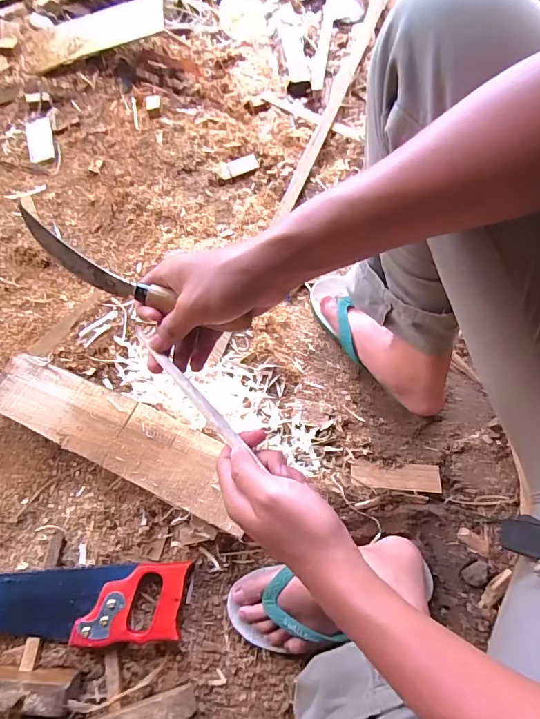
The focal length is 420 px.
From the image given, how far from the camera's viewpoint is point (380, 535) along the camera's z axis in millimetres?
572

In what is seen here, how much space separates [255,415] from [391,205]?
385mm

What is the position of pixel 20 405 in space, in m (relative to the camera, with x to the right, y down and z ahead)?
(-0.340, 0.063, 0.567)

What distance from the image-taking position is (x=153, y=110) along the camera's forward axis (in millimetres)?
784

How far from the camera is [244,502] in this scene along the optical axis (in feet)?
0.983

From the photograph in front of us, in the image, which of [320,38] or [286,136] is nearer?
[286,136]

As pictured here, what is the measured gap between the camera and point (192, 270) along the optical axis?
12.46 inches

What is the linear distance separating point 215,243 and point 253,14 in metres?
0.720

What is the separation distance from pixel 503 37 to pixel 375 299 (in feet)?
0.903

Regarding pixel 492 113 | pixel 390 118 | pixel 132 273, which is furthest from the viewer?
pixel 132 273

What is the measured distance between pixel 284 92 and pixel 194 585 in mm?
899

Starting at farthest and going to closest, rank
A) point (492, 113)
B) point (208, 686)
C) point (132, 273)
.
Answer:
point (132, 273) > point (208, 686) > point (492, 113)

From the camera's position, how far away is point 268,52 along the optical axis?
94.0 centimetres

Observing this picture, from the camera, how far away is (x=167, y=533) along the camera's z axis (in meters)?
0.571

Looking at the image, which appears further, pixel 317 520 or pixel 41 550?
pixel 41 550

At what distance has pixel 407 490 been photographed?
22.95 inches

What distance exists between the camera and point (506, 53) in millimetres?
307

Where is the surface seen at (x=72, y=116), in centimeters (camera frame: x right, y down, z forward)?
(-38.2, -47.0, 80.7)

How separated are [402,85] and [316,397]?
0.418m

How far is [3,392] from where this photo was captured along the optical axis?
57.2cm

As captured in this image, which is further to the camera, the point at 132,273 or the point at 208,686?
the point at 132,273

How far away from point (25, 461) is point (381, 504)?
508 millimetres

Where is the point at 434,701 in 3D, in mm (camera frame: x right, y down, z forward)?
(91, 188, 229)
